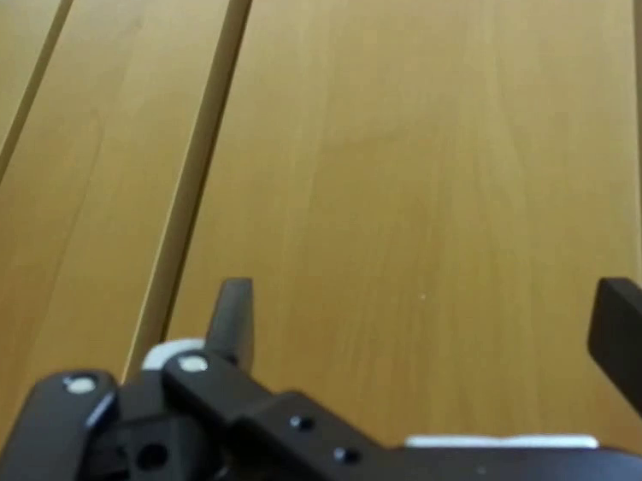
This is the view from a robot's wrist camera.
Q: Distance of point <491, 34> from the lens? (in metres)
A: 0.262 metres
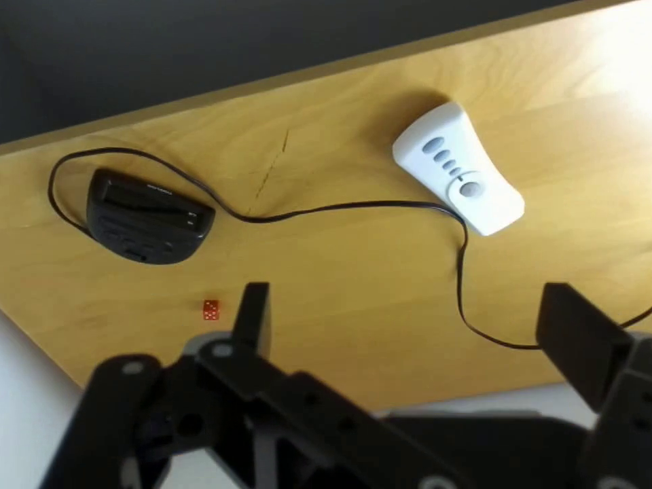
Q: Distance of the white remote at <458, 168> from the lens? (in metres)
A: 0.379 metres
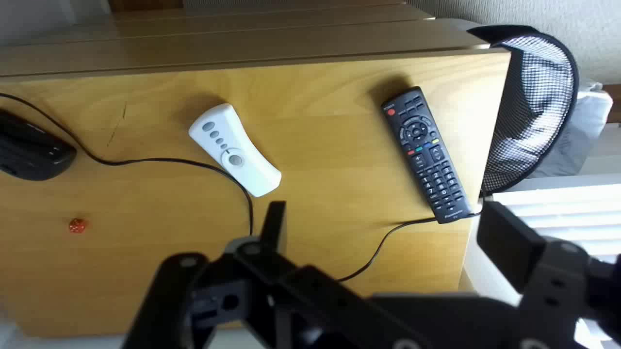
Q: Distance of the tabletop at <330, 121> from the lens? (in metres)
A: 0.448 metres
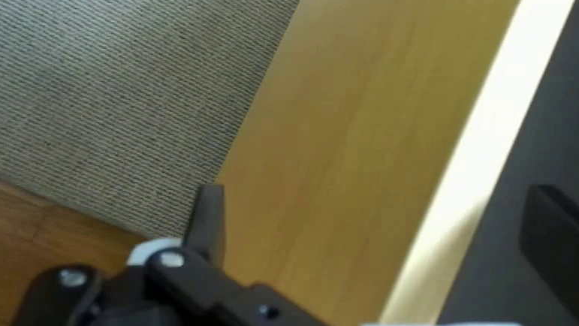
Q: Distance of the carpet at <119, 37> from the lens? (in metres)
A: 0.785 metres
